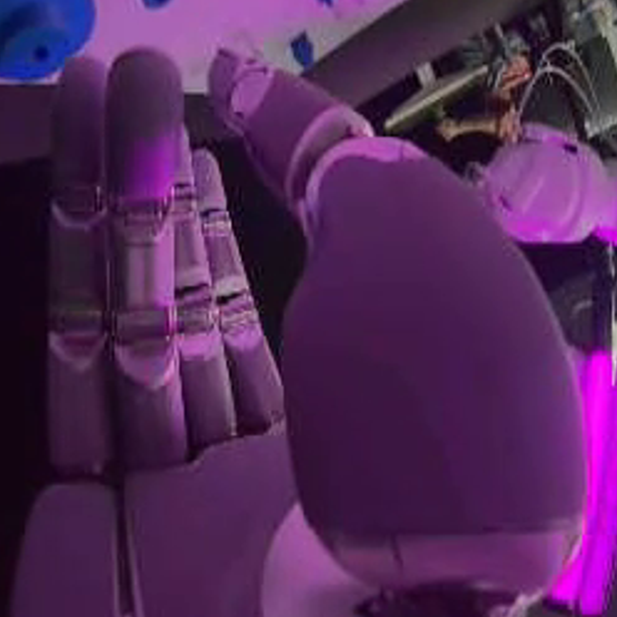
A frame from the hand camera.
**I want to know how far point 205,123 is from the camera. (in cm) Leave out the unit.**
37.0

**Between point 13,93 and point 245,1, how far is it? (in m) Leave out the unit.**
0.165

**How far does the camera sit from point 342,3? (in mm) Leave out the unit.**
245

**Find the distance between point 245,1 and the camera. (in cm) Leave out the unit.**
18.6

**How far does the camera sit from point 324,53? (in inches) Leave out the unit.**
13.2

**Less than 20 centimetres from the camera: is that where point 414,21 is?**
no

